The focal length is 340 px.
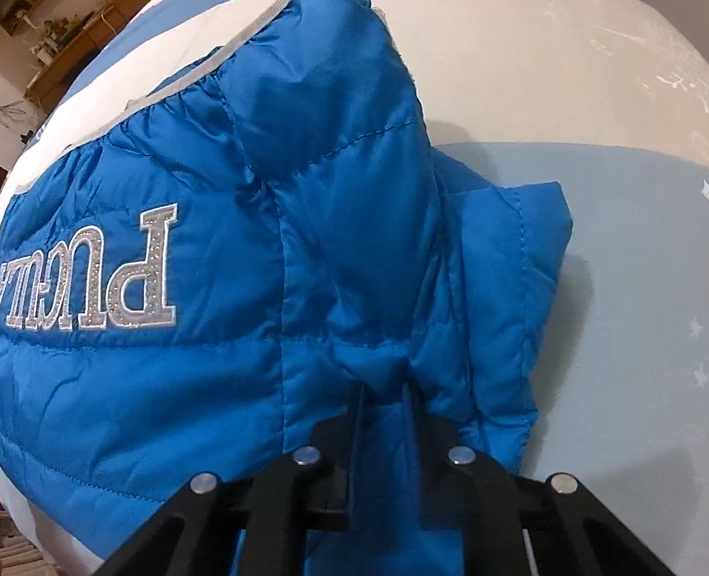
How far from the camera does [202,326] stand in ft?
0.398

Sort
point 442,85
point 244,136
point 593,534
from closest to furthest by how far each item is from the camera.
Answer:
point 593,534, point 244,136, point 442,85

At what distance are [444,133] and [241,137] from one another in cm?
9.5

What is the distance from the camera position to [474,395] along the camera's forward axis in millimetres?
102

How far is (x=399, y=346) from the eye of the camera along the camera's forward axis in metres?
0.111

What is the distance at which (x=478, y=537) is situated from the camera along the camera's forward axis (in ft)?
0.159

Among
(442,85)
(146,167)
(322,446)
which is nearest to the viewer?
(322,446)

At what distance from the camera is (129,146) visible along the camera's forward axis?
13.5 centimetres

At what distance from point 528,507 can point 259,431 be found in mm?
94

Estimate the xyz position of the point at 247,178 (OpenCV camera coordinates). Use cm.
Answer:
(-4.4, -4.5, 12.8)

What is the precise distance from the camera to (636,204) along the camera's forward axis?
0.384 feet

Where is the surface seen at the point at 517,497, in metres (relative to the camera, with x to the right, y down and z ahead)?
(0.034, 0.045, 0.056)

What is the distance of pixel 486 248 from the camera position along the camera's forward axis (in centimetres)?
9.8

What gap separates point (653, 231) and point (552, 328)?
8.0 centimetres

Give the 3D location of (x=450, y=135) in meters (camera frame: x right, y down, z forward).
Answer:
(0.045, -0.075, 0.146)

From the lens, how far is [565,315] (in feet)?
0.369

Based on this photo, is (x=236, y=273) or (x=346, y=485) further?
(x=236, y=273)

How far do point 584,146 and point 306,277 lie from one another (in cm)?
15.1

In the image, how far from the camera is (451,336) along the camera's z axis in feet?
0.335

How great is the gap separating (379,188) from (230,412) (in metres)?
0.096

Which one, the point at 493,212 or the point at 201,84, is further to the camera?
the point at 201,84

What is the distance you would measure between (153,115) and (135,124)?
0.013 m

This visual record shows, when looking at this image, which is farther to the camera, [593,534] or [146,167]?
[146,167]
